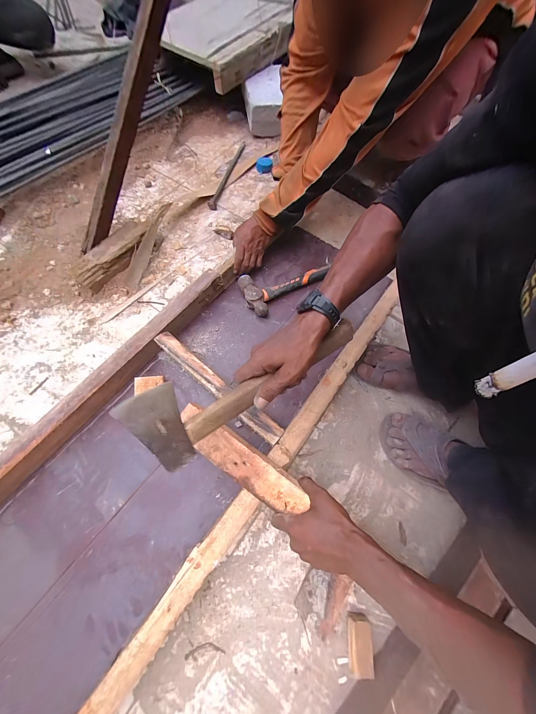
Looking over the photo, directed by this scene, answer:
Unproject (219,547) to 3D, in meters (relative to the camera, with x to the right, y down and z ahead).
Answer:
(-0.078, 0.307, 0.395)

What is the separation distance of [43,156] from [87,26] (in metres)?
1.111

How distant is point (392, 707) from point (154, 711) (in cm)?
35.1

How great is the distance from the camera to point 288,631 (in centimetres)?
41.1

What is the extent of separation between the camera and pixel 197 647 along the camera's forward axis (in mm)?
404

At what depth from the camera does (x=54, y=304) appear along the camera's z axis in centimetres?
64.5

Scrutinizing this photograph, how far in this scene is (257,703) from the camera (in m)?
0.380

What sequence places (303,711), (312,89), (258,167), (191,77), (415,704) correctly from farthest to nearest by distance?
1. (191,77)
2. (258,167)
3. (312,89)
4. (303,711)
5. (415,704)

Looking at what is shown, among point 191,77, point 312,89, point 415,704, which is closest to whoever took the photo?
point 415,704

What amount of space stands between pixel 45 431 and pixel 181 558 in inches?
13.23

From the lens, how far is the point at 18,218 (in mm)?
759

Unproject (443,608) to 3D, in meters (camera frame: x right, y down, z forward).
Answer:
(0.173, 0.248, 0.243)

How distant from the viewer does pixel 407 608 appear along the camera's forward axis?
26.0cm

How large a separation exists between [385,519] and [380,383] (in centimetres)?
26.8

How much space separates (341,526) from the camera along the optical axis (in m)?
0.342

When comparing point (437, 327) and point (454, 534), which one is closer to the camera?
point (437, 327)

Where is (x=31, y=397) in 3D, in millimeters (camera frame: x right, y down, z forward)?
(-534, 93, 558)

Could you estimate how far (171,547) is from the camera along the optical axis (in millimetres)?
437

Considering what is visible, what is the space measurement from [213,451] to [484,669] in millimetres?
363

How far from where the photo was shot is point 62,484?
1.541 ft

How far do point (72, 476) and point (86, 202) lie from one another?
80.6cm

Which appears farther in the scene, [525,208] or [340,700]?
[340,700]

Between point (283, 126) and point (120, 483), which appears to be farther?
point (283, 126)
